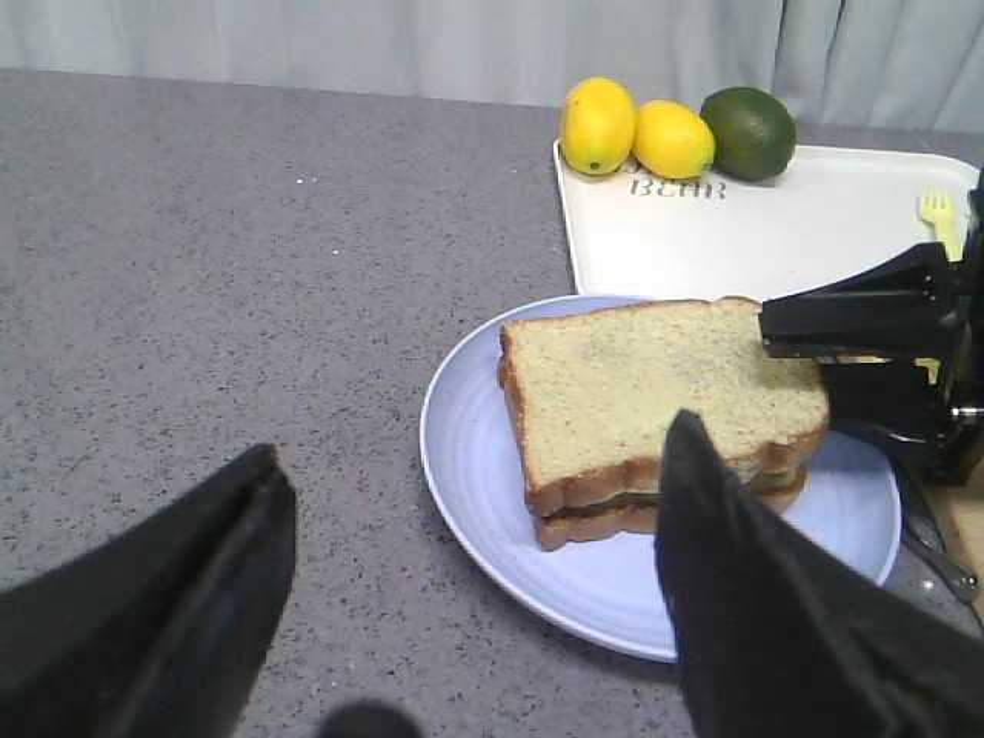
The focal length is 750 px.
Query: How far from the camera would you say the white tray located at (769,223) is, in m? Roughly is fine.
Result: It's roughly 0.59 meters from the lens.
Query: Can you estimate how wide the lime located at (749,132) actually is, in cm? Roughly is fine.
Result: 6 centimeters wide.
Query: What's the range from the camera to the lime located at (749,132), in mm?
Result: Estimated at 604 millimeters.
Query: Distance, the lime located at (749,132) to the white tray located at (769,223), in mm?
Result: 77 millimeters or so.
